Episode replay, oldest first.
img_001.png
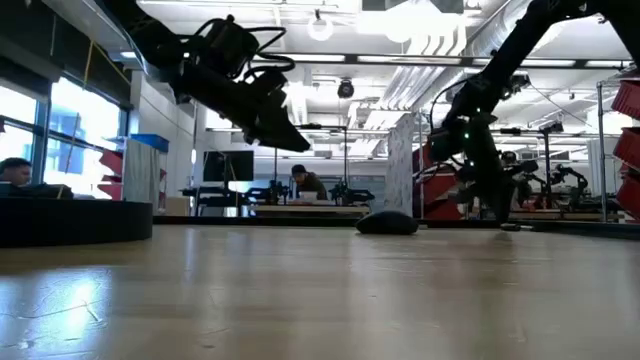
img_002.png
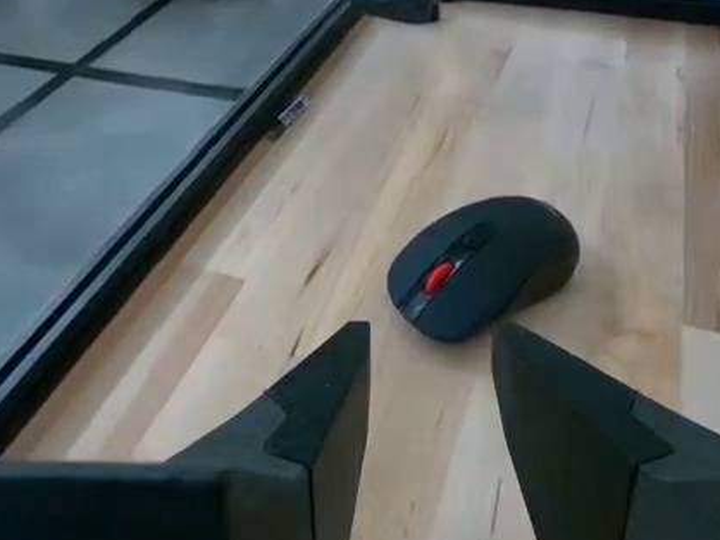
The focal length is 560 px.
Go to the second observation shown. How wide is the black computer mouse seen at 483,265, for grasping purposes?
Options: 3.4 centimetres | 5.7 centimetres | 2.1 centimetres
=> 5.7 centimetres
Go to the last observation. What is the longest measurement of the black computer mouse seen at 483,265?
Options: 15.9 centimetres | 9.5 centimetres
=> 9.5 centimetres
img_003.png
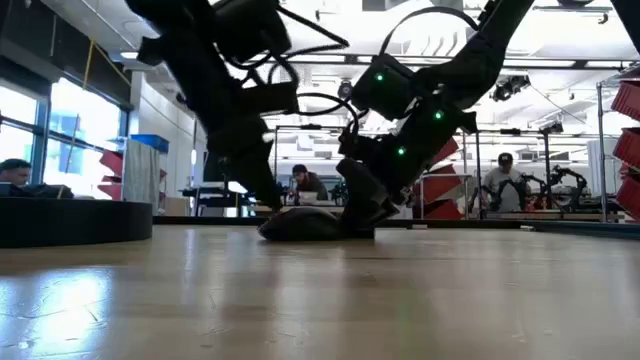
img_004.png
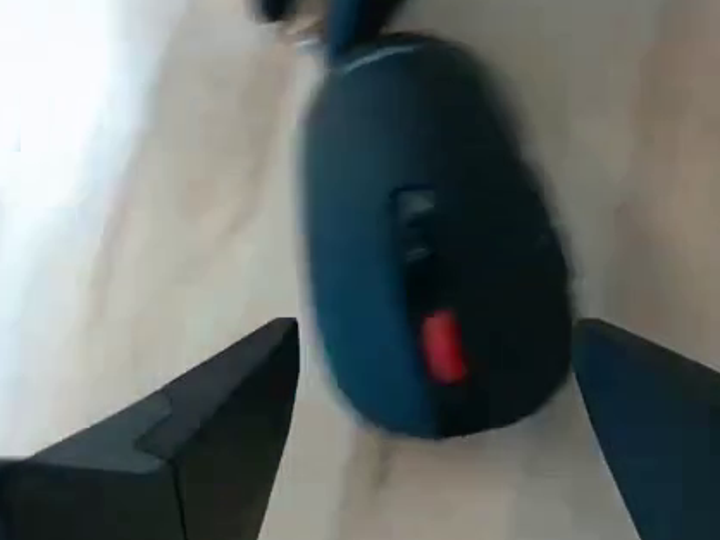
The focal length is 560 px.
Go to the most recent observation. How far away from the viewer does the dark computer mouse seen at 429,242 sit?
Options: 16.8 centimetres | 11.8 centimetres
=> 11.8 centimetres
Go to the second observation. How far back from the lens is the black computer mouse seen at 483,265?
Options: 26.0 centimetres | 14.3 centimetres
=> 26.0 centimetres
